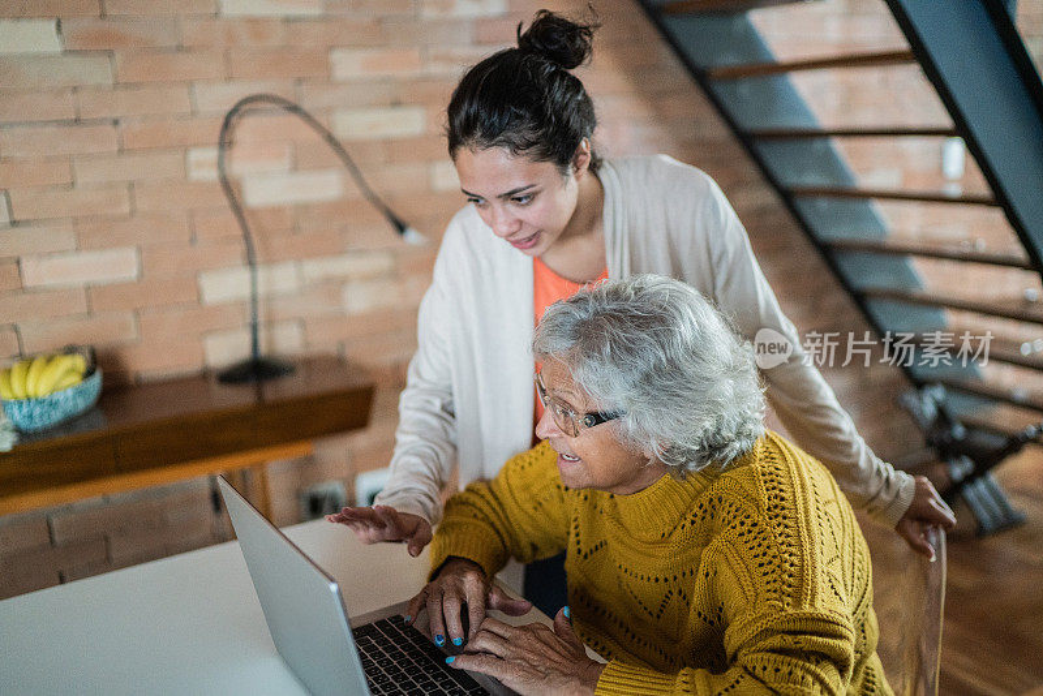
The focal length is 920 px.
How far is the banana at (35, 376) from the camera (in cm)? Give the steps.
Edges: (42, 356), (28, 397)
Actual size ≈ 11.1 cm
Size in pixels = √((42 − 28)² + (397 − 356)²) = 43 px
Depth = focal length × actual size ÷ size in pixels = 920 × 11.1 ÷ 43 = 237.5 cm
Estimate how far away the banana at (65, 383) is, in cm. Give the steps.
Edges: (50, 392), (83, 376)
Actual size ≈ 9.7 cm
Size in pixels = √((83 − 50)² + (392 − 376)²) = 37 px
Depth = focal length × actual size ÷ size in pixels = 920 × 9.7 ÷ 37 = 241.2 cm
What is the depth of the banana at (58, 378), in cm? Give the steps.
Edges: (36, 395), (82, 356)
Actual size ≈ 15.6 cm
Size in pixels = √((82 − 36)² + (395 − 356)²) = 60 px
Depth = focal length × actual size ÷ size in pixels = 920 × 15.6 ÷ 60 = 239.2 cm
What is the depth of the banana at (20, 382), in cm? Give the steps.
Edges: (21, 360), (18, 399)
Actual size ≈ 9.7 cm
Size in pixels = √((21 − 18)² + (399 − 360)²) = 39 px
Depth = focal length × actual size ÷ size in pixels = 920 × 9.7 ÷ 39 = 228.8 cm
